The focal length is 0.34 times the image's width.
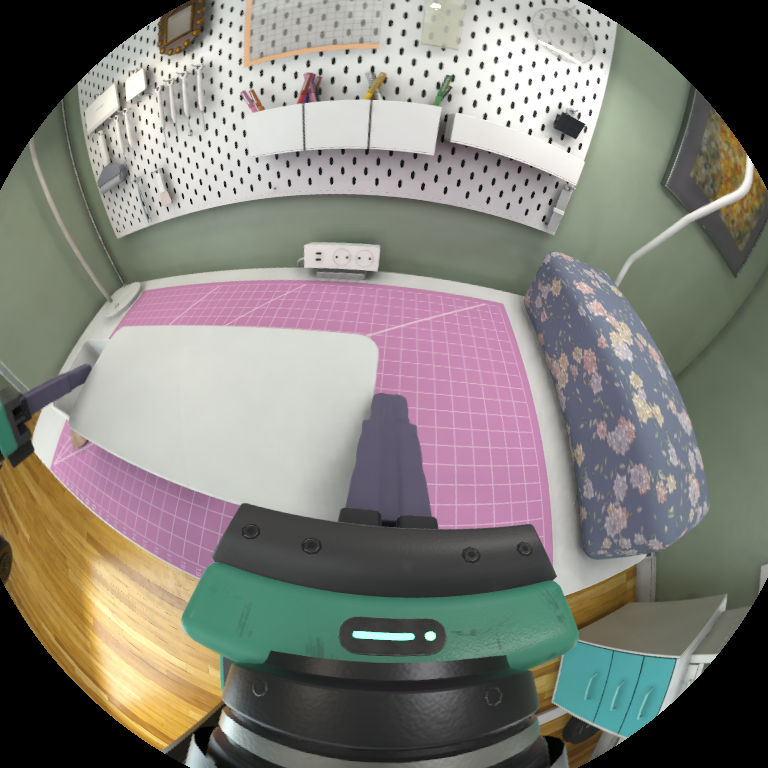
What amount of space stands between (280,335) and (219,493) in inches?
4.91

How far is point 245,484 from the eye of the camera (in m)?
0.127

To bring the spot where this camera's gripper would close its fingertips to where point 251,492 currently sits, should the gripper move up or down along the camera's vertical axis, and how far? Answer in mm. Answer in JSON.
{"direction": "down", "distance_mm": 48}

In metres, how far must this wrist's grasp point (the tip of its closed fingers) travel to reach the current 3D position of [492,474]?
0.215

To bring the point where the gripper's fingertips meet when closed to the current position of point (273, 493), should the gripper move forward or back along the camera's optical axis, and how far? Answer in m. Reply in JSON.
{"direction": "back", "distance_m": 0.041}

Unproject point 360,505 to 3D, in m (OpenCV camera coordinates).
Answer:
(-0.007, 0.038, 0.075)

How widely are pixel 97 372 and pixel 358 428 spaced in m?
0.293

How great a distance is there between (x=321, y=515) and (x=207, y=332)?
0.181m

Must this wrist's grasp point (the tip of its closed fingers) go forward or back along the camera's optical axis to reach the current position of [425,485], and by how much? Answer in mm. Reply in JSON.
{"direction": "back", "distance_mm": 80}

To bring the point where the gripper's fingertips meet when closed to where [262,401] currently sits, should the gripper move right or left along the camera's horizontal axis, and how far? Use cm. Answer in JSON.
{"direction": "left", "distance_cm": 8.3}

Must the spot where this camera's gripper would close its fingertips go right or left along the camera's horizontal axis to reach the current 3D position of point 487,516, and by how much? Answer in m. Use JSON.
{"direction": "right", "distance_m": 0.122}

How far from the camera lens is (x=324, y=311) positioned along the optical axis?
0.437m

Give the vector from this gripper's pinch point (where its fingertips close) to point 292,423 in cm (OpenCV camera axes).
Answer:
(-5.9, 1.0, -1.6)

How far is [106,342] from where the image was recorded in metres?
0.227

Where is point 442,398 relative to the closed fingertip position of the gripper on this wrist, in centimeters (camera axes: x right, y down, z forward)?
(7.9, 0.6, 18.9)

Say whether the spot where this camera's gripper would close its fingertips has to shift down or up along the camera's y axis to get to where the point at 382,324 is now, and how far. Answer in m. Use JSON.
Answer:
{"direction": "up", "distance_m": 0.114}

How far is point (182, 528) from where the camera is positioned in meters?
0.222

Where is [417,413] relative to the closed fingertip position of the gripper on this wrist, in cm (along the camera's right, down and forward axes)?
(4.1, 2.5, 17.3)

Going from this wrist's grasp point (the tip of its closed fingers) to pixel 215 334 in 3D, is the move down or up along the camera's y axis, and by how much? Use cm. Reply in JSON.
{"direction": "up", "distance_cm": 5.7}

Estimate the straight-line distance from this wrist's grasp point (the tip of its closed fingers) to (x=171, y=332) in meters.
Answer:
0.218
